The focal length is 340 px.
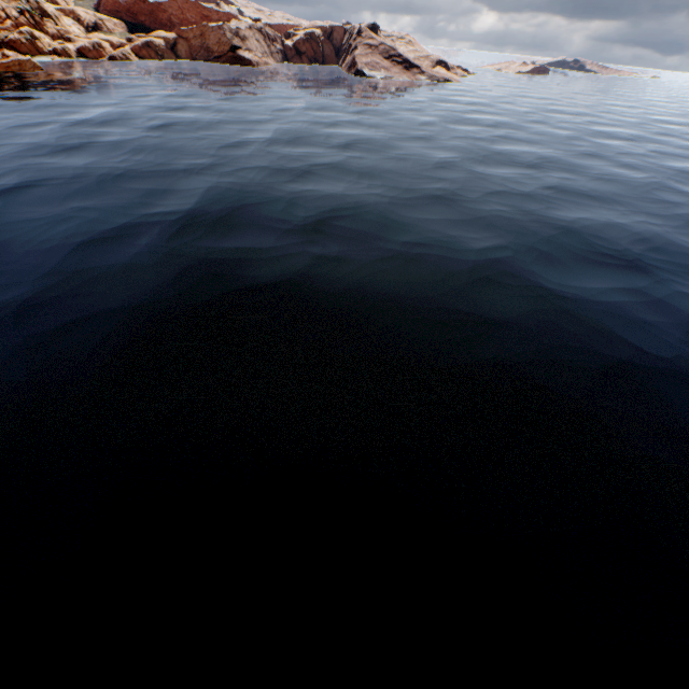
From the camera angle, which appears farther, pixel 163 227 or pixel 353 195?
pixel 353 195

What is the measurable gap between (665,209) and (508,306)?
2386 cm

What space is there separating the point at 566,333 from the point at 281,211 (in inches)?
698

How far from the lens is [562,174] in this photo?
33625 millimetres

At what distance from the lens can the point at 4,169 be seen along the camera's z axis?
80.6 ft

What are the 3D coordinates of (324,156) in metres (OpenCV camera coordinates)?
(-1.89, -17.81, 32.66)

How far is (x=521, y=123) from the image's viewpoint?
53.8m

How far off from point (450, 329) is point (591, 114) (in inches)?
3142

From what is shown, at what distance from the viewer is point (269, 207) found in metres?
22.9

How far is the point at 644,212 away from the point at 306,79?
77.1 metres

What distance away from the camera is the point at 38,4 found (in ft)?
238

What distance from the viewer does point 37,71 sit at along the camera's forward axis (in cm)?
5891

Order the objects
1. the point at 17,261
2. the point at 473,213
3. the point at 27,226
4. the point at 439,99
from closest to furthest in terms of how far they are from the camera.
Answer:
the point at 17,261 → the point at 27,226 → the point at 473,213 → the point at 439,99

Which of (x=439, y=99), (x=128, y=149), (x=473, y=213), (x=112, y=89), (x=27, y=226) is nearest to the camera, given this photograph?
(x=27, y=226)

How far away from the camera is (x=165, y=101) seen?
46.8 metres

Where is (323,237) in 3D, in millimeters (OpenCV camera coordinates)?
(-1233, -6292, 20234)

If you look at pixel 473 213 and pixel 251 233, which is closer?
pixel 251 233

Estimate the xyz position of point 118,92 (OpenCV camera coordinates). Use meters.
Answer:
(-32.73, -36.64, 50.00)

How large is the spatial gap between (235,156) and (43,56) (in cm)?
7742

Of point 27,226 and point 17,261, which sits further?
point 27,226

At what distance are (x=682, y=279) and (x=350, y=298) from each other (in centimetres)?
1918

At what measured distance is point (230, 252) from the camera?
59.7 ft

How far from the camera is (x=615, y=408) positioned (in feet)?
39.4
